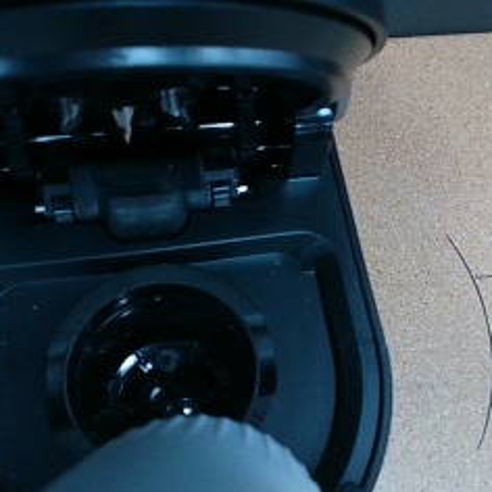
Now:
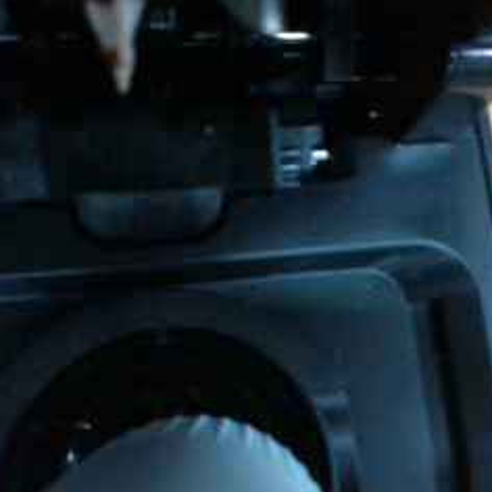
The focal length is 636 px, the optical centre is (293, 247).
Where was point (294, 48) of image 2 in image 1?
[226, 132]
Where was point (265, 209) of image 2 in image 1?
[211, 218]
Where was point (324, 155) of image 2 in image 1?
[245, 189]
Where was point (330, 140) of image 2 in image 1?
[246, 179]
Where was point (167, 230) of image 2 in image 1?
[156, 231]
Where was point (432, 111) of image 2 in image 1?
[298, 157]
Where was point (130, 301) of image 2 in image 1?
[137, 270]
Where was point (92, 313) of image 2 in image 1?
[117, 278]
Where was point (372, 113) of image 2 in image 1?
[273, 165]
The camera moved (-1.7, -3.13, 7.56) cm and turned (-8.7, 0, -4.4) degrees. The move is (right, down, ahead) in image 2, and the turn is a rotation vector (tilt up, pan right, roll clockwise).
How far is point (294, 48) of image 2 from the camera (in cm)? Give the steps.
Same point in image 1: (226, 132)
Lens distortion: small
Without the rotation = (226, 132) rotated by (8.7, 0, 4.4) degrees = (236, 24)
Parallax in x = 236 - 294 = -58 px
Pixels from centre = 236 - 293 = -57 px
Depth = (focal length * move right - pixels from centre * move ahead) / parallax = (636 * (-1.7) - (-57) * 7.56) / (-58) = (-1081.2 - (-430.92)) / (-58) = -650.28 / (-58) = 11.2 cm
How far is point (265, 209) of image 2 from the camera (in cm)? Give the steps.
Same point in image 1: (211, 218)
Lens distortion: small
Without the rotation = (211, 218) rotated by (8.7, 0, 4.4) degrees = (216, 113)
Parallax in y = 113 - 209 = -96 px
Pixels from centre = 113 - 247 = -134 px
Depth = (focal length * move down - pixels from centre * move ahead) / parallax = (636 * (-3.13) - (-134) * 7.56) / (-96) = (-1990.68 - (-1013.04)) / (-96) = -977.64 / (-96) = 10.2 cm
